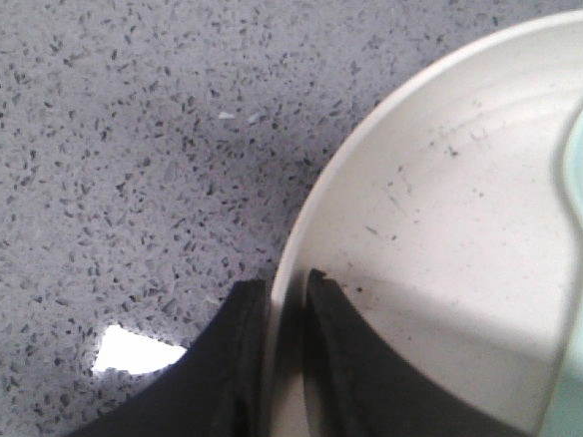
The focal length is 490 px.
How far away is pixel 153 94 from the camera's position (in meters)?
0.146

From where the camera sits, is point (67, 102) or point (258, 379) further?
point (67, 102)

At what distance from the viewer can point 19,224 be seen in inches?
5.54

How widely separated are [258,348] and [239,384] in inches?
1.08

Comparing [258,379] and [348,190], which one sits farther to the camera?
[348,190]

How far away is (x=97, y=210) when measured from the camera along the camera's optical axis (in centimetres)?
14.1

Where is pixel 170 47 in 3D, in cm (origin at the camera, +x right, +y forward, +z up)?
(-3.7, 14.8, 5.2)

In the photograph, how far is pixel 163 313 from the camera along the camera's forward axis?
138mm

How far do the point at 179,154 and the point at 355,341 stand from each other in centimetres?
8.2

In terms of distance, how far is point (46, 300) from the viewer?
13.8 centimetres

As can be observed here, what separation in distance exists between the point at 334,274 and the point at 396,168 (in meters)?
0.035

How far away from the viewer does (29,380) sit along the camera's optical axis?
0.135 metres

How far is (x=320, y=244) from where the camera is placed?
5.24 inches

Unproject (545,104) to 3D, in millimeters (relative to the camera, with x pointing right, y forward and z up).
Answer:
(73, 143, 33)

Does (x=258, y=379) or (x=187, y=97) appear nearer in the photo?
(x=258, y=379)

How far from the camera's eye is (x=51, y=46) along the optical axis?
0.148 meters

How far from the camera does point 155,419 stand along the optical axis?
0.063 m

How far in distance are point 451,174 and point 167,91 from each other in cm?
8.8

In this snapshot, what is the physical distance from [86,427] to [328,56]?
12.1 cm

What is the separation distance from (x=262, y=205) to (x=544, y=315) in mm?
86

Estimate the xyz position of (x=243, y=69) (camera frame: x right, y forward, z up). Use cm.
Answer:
(-1.5, 14.7, 4.5)
